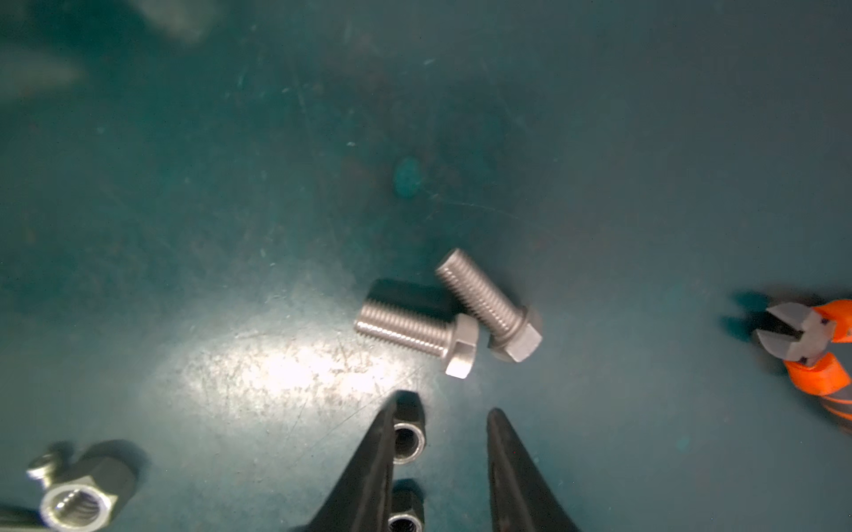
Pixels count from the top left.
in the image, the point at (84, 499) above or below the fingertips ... below
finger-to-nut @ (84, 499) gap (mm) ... 154
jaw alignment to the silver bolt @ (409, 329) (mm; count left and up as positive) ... (11, 8)
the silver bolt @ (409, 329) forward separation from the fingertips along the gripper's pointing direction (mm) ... 35
